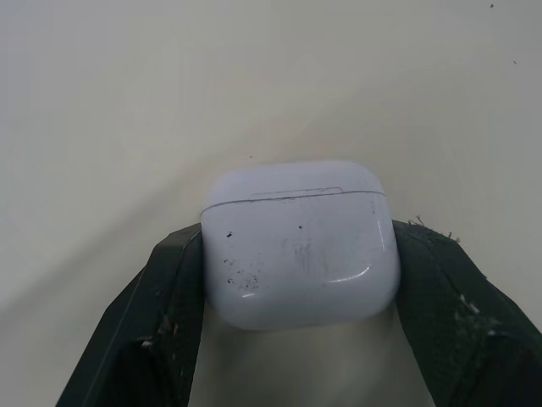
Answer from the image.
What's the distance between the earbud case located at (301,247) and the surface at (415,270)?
Approximately 2.7cm

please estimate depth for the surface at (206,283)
Approximately 8.4cm

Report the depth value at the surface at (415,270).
Approximately 7.8cm

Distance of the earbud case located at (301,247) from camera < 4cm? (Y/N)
N

